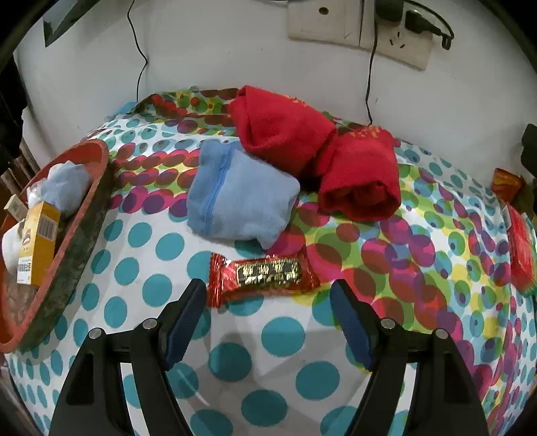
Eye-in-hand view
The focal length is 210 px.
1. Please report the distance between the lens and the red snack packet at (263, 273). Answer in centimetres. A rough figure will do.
about 11 cm
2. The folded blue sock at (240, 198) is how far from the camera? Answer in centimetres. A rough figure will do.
about 12 cm
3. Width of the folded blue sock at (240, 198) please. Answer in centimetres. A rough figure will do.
about 6 cm
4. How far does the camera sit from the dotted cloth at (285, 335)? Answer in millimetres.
about 106 mm
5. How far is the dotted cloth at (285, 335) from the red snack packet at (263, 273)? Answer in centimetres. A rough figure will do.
about 4 cm
